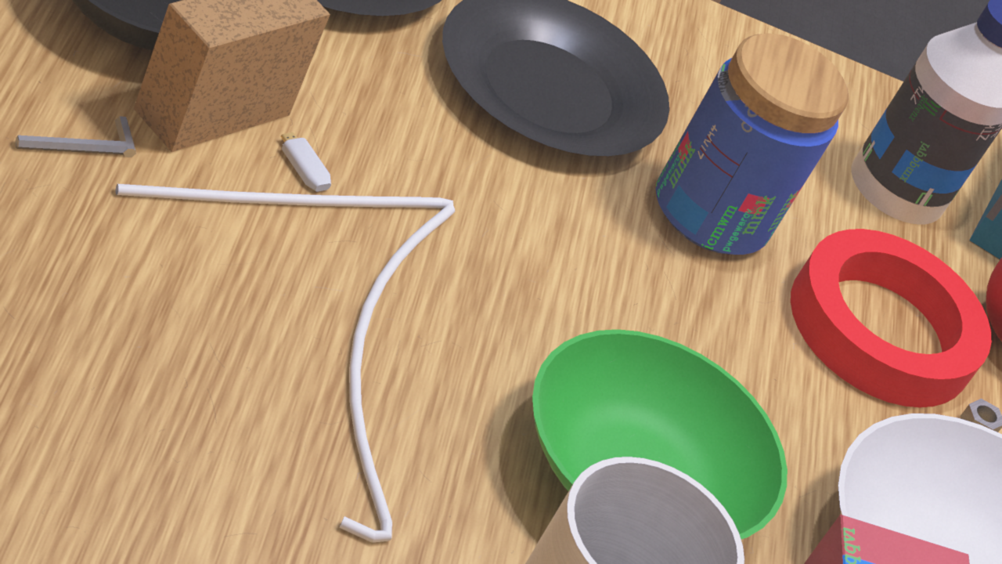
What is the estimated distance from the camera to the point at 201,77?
112.8 cm

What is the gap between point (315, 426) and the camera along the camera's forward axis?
1066 mm

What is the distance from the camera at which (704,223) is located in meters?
1.246

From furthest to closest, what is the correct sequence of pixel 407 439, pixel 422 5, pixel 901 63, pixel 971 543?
1. pixel 901 63
2. pixel 422 5
3. pixel 971 543
4. pixel 407 439

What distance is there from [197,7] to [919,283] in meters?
0.441

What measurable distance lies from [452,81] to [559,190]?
93mm

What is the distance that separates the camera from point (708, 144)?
4.017 ft

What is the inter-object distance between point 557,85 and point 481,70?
4.9 centimetres

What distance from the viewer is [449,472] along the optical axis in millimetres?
1077

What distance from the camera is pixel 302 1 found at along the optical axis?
3.821 ft

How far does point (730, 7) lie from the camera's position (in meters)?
2.797

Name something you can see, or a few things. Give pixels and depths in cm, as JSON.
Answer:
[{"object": "jar", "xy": [751, 144], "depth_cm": 120.6}, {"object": "plug", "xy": [306, 162], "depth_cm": 118.1}]

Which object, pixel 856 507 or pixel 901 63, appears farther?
pixel 901 63

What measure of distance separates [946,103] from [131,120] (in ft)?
1.515

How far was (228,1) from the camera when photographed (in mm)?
1143

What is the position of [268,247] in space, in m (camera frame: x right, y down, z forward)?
(-0.117, -0.017, 1.139)

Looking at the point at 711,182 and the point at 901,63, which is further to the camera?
the point at 901,63

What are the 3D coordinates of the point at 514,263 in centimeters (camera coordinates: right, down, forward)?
(0.7, -1.0, 119.8)
